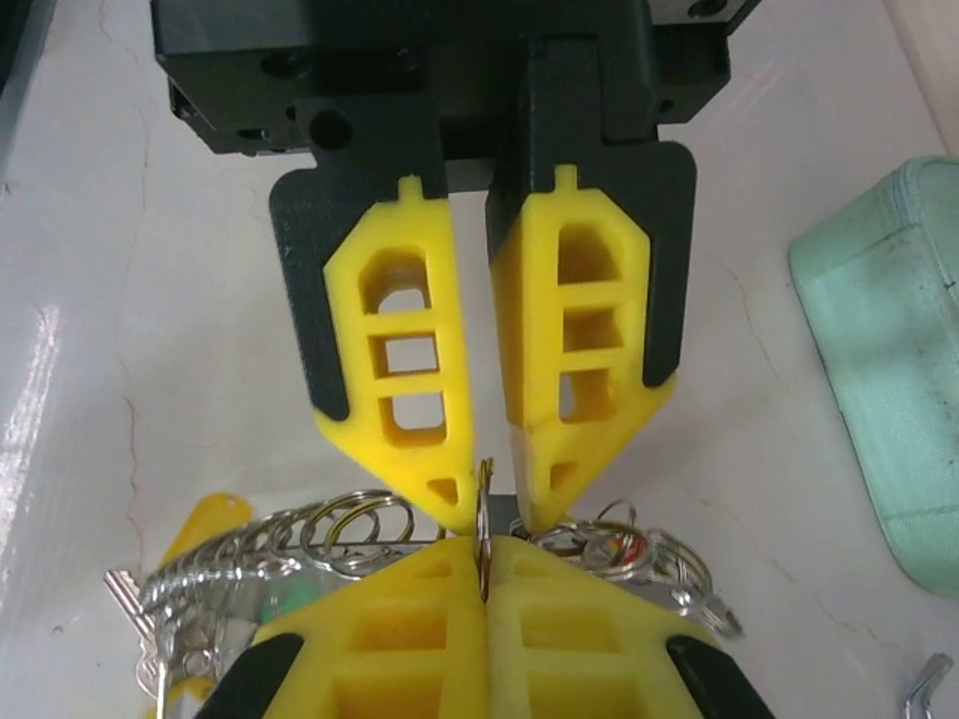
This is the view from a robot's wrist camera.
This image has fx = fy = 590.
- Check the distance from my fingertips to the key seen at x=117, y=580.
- approx. 7.6 inches
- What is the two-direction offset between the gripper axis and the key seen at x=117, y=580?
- 5.4 inches left and 4.0 inches down
